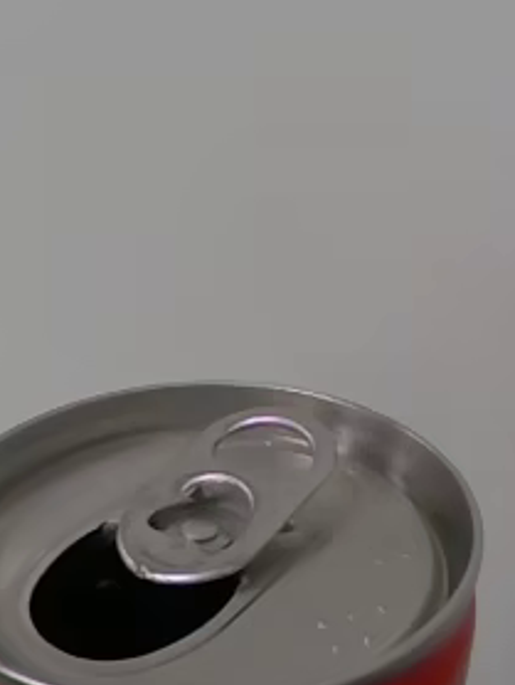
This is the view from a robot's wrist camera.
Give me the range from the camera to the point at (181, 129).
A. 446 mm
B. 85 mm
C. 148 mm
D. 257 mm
D

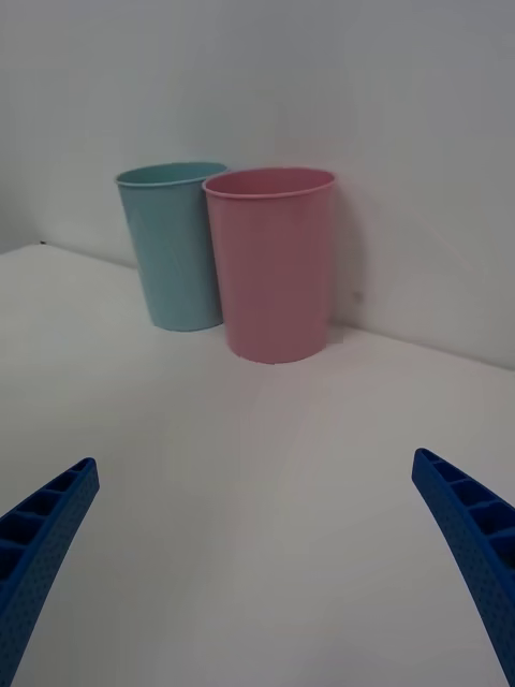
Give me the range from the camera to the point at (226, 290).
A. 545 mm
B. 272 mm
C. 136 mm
A

